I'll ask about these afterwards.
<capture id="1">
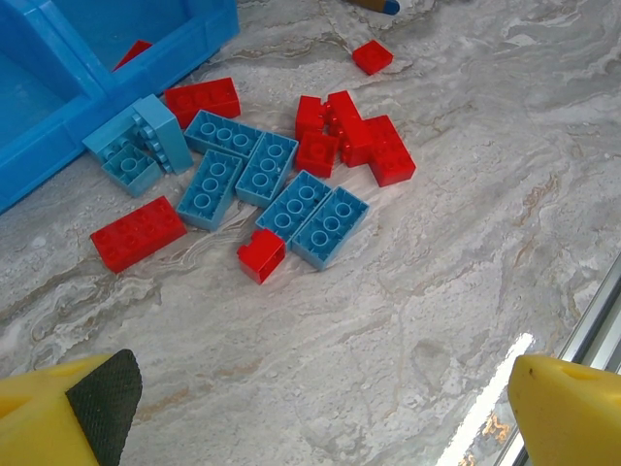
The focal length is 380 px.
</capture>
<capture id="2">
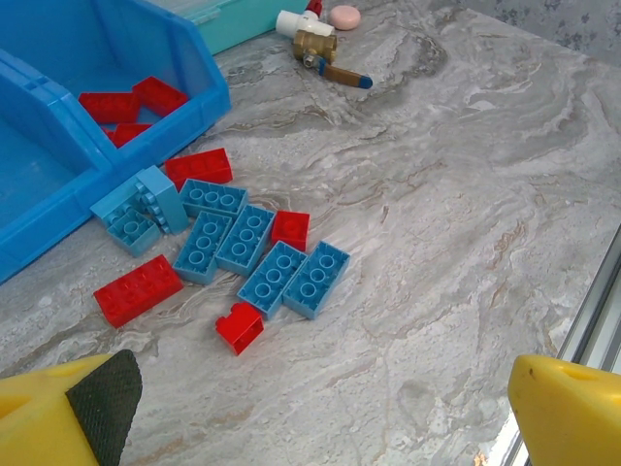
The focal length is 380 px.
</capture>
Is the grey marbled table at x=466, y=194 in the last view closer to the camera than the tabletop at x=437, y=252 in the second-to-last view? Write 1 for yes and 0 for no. 0
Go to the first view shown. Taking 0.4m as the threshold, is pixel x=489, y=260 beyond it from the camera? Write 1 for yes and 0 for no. 0
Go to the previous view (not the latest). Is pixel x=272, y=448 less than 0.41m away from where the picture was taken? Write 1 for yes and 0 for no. 1
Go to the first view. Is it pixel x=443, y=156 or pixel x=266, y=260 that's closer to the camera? pixel x=266, y=260
